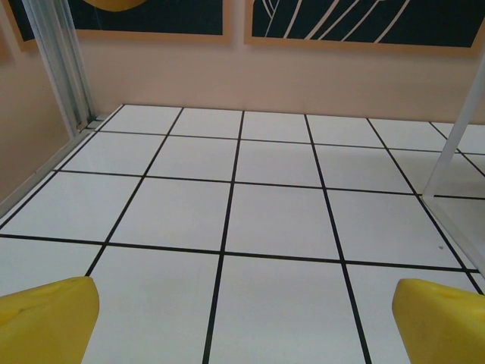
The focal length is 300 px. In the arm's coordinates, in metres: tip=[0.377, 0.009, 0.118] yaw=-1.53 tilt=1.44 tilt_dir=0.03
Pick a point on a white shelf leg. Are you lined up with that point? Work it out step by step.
White shelf leg: pixel (455, 136)
Spot straight below the gripper: below the image
Error right in the image ≈ 0.195 m
Error up in the image ≈ 0.191 m
Image right, in the arm's axes = (cos(yaw), sin(yaw)) = (cos(-1.53), sin(-1.53)) = (0.041, -0.999)
Image up, in the arm's axes = (-sin(yaw), cos(yaw)) = (0.999, 0.041)
Move = error right × image right + error up × image up = 0.195 × (0.041, -0.999) + 0.191 × (0.999, 0.041) = (0.199, -0.187) m
Goal = tip + move = (0.377, 0.009) + (0.199, -0.187) = (0.576, -0.178) m
Length of the move = √(0.199² + (-0.187)²) = 0.273 m
Lined up (within 0.02 m)? 0.273 ≥ 0.02, so no
